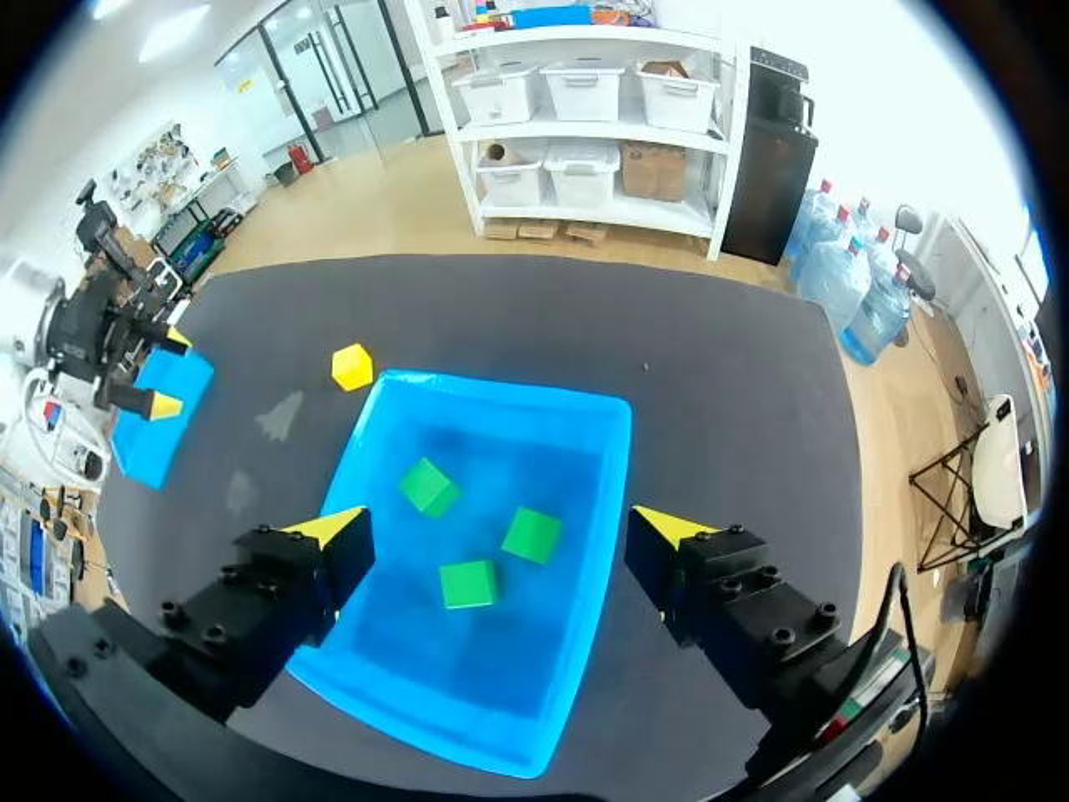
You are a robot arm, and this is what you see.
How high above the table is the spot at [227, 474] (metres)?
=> About 0.000 metres
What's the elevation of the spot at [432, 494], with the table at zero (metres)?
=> About 0.035 metres
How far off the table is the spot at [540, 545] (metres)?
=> About 0.029 metres
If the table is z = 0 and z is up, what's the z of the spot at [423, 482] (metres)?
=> About 0.035 metres
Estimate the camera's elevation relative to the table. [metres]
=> About 0.257 metres
